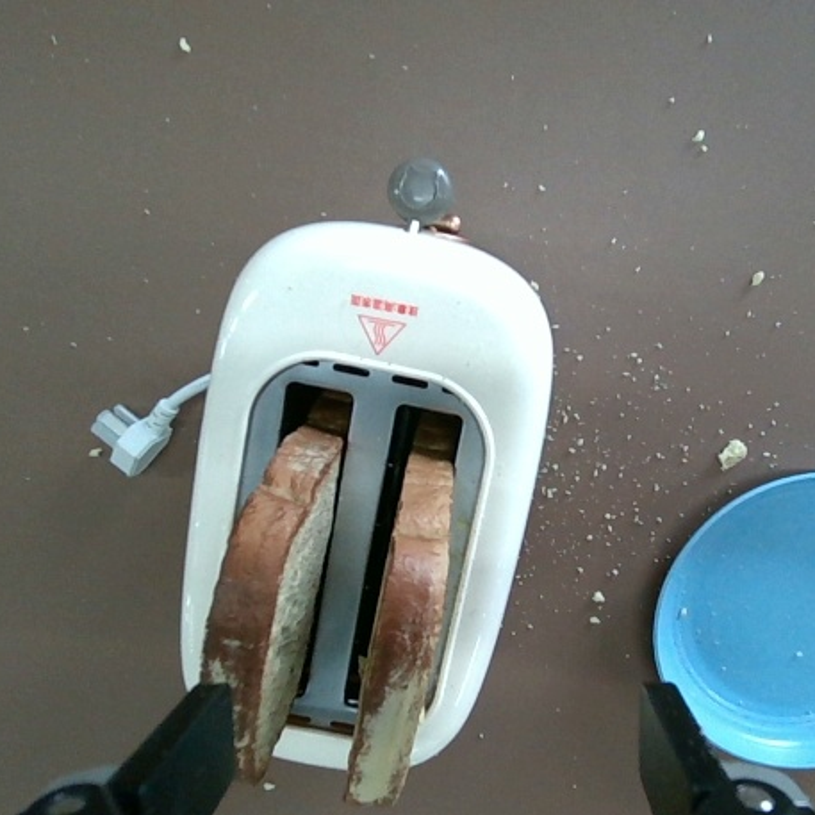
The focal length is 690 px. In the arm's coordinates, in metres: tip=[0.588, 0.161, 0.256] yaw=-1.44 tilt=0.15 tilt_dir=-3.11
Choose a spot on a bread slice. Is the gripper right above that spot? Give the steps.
Bread slice: at (411, 605)
Where the gripper would land: (448, 622)
Error right in the image ~ -0.010 m
Error up in the image ~ 0.006 m
Image right, in the arm's axes = (cos(yaw), sin(yaw)) = (cos(-1.44), sin(-1.44)) = (0.130, -0.991)
Image up, in the arm's axes = (-sin(yaw), cos(yaw)) = (0.991, 0.130)
Move = error right * image right + error up * image up = -0.010 * (0.130, -0.991) + 0.006 * (0.991, 0.130) = (0.005, 0.011) m
New position = tip + move = (0.588, 0.161) + (0.005, 0.011) = (0.593, 0.172) m
Length of the move = sqrt(0.005**2 + 0.011**2) = 0.012 m
Lined up (within 0.02 m)? 0.012 < 0.02, so yes
